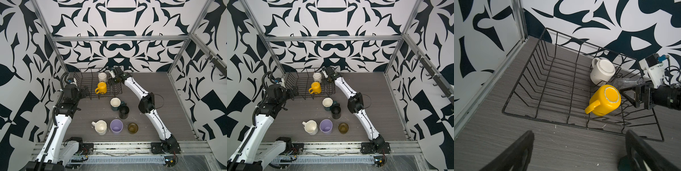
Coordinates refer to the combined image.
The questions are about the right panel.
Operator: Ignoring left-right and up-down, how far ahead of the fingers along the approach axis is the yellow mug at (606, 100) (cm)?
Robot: 16.8cm
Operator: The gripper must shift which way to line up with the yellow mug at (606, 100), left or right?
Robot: right
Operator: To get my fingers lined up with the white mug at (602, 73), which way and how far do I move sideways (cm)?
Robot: right 9.6cm
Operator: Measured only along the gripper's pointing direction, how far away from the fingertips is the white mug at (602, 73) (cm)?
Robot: 28.0cm
